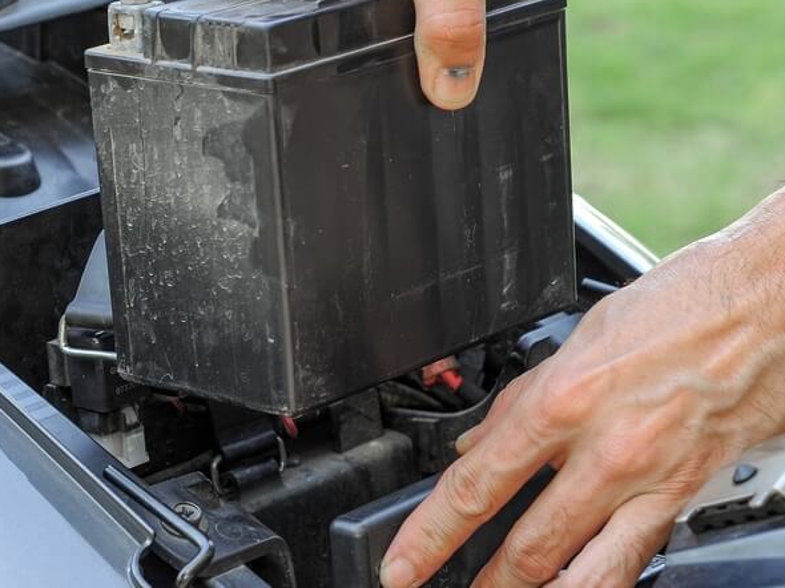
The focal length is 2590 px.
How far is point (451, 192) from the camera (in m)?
0.895
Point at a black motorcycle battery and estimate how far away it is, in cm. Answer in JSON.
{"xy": [326, 181], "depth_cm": 85.2}
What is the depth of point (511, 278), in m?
0.928
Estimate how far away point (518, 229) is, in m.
0.925
